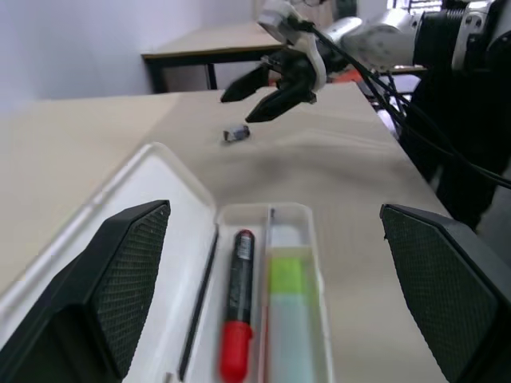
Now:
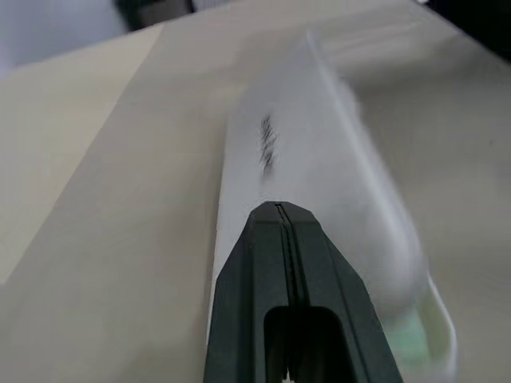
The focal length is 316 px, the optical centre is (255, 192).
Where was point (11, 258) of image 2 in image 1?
[13, 258]
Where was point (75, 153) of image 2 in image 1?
[85, 184]
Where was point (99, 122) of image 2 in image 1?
[111, 163]
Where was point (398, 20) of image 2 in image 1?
[364, 138]
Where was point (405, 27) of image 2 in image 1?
[366, 145]
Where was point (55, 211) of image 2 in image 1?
[58, 227]
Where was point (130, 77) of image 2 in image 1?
[146, 131]
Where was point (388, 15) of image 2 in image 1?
[358, 132]
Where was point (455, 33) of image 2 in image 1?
[399, 159]
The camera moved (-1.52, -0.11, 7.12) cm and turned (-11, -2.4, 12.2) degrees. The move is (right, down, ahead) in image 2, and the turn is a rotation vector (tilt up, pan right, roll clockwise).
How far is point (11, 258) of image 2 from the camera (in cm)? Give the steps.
In image 1: (13, 258)
Lens distortion: small
Without the rotation = (13, 258) rotated by (11, 2.4, -12.2) degrees = (53, 241)
Disparity in x = 53 - 11 = 42 px
Pixels from centre = 53 - 255 = -202 px
Depth = (focal length × move right - pixels from centre × move ahead) / disparity = (316 × (-1.52) - (-202) × 7.12) / 42 = (-480.32 - (-1438.24)) / 42 = 957.92 / 42 = 22.8 cm
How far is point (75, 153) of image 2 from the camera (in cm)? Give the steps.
In image 1: (85, 184)
Lens distortion: small
Without the rotation = (85, 184) rotated by (11, 2.4, -12.2) degrees = (95, 158)
Disparity in x = 95 - 75 = 20 px
Pixels from centre = 95 - 255 = -160 px
Depth = (focal length × move right - pixels from centre × move ahead) / disparity = (316 × (-1.52) - (-160) × 7.12) / 20 = (-480.32 - (-1139.2)) / 20 = 658.88 / 20 = 32.9 cm
